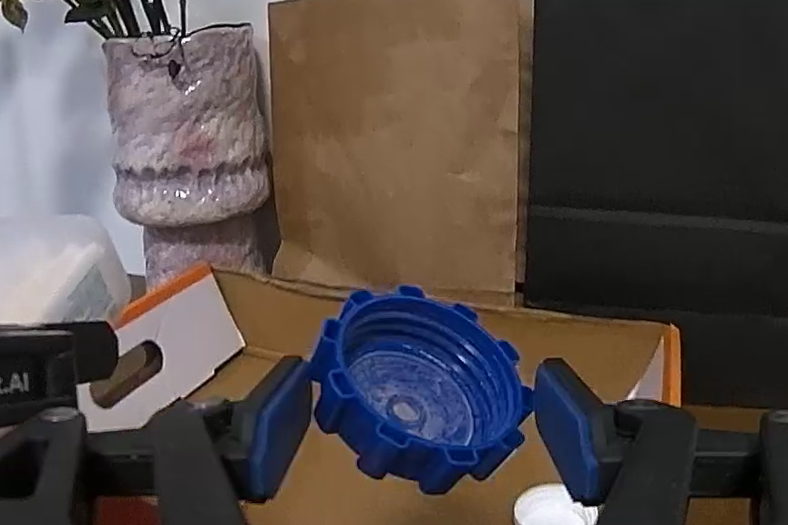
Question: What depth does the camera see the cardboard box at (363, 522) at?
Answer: 0.331 meters

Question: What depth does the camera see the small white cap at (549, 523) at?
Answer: 0.302 meters

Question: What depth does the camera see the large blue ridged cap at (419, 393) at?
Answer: 0.148 meters

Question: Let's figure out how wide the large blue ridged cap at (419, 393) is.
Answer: 0.047 meters

